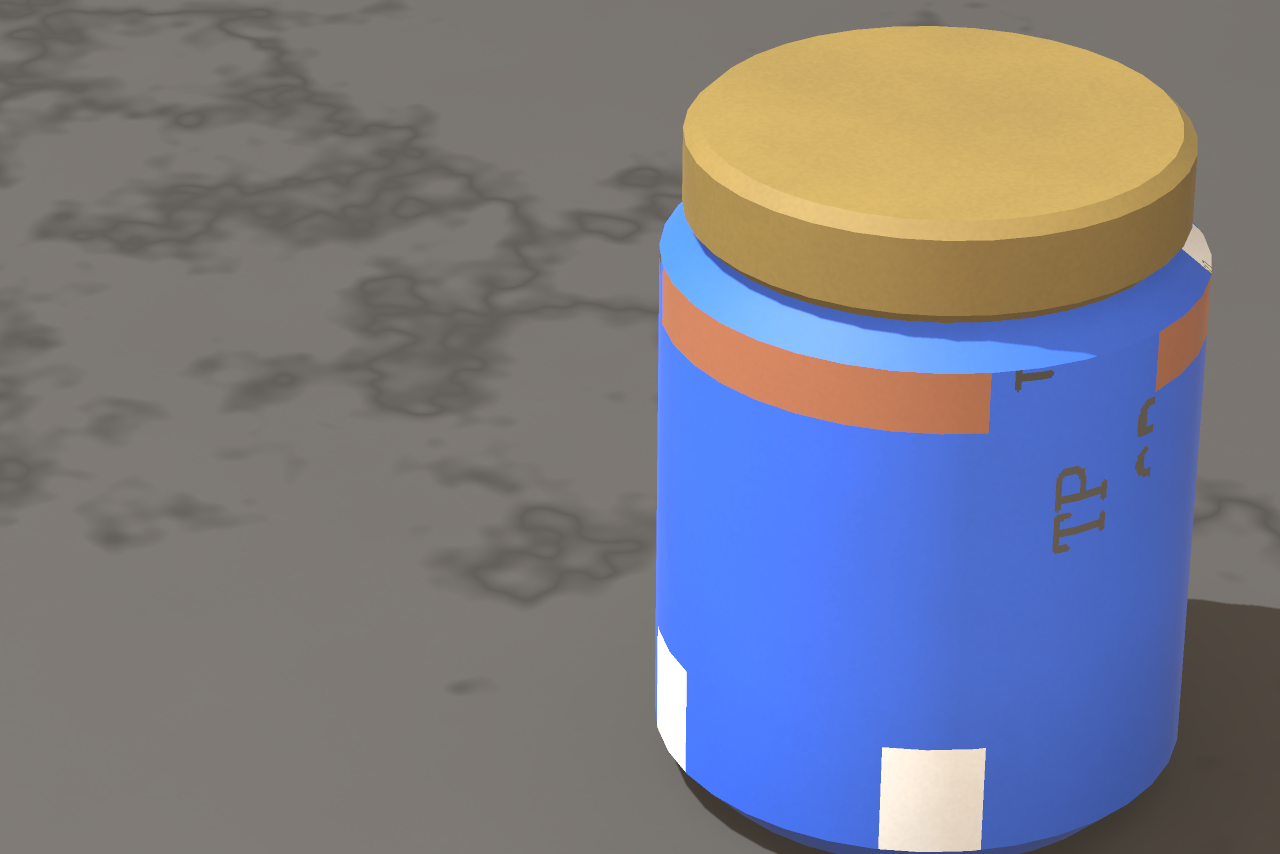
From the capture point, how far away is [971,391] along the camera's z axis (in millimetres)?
592

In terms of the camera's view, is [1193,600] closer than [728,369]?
No

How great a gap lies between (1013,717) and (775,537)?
0.138 feet

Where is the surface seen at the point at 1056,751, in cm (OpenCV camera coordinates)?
(5.8, 4.5, 62.3)

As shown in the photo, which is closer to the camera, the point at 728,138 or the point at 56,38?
the point at 728,138

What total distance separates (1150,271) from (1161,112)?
0.093ft

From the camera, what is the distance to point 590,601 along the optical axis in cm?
70.0

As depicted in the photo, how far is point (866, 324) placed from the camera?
595 mm

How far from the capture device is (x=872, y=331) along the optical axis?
0.59m

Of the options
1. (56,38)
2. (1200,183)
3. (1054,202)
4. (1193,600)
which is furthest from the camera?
(56,38)

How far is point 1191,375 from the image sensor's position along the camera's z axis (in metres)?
0.62

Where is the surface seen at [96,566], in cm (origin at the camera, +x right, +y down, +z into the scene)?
(-8.7, 2.2, 70.9)

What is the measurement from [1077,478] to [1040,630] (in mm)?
23

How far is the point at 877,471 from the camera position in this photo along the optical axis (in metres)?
0.60

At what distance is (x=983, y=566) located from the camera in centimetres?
60.5

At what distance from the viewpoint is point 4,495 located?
2.395ft

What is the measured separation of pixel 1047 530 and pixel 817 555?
0.03 meters
